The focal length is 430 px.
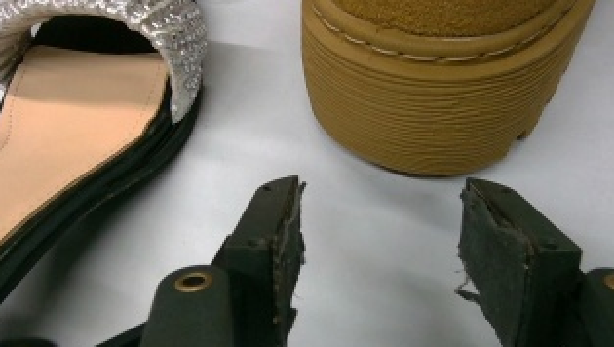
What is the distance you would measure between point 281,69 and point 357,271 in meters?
0.10

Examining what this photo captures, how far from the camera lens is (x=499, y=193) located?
0.284ft

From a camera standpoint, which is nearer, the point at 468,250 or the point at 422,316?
the point at 468,250

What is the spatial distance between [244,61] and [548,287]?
158 millimetres

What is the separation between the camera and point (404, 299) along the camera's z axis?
121mm

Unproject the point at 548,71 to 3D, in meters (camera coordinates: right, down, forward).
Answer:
(0.069, -0.029, 0.115)

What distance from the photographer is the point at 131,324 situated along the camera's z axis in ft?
0.43

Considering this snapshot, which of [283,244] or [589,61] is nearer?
[283,244]

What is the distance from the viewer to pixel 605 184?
0.417 feet

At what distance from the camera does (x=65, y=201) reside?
129 mm

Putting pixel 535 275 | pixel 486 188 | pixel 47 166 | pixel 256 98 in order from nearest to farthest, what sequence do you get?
pixel 535 275
pixel 486 188
pixel 47 166
pixel 256 98

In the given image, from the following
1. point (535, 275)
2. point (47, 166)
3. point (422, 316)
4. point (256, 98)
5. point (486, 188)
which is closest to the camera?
point (535, 275)

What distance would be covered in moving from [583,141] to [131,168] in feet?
0.51

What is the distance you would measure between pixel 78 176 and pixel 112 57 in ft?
0.24

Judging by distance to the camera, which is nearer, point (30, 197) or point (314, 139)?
point (30, 197)

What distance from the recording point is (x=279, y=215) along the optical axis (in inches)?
3.16

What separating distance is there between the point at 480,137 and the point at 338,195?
5.0 centimetres

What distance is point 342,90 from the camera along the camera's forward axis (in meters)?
0.13

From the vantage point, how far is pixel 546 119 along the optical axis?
0.473 ft

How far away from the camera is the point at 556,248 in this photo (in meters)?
0.07

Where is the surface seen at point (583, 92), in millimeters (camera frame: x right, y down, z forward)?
(102, -30, 148)

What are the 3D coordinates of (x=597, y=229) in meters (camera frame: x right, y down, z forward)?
(0.088, 0.017, 0.120)

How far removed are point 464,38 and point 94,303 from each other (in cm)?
13.7
